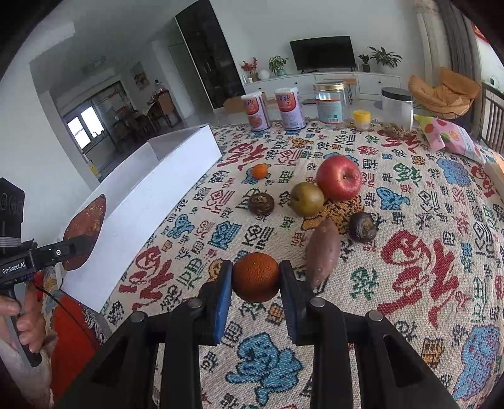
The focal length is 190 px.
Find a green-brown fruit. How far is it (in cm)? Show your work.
Position in the image: (306, 199)
Edge pixels: (294, 186), (318, 212)
Size in pixels = sqrt((318 - 294)^2 + (212 - 186)^2) = 35 px
True size ≈ 4.9 cm
Depth = focal length * true size / size in pixels = 190 * 4.9 / 35 = 26.6 cm
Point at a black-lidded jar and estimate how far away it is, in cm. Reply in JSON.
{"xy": [396, 108], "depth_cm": 30.4}
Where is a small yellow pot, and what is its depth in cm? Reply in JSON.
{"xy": [362, 119], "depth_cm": 38.2}
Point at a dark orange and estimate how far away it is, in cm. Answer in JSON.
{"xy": [255, 277], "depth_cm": 10.5}
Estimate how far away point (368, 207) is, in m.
0.246
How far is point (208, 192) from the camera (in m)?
0.395
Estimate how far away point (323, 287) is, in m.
0.197
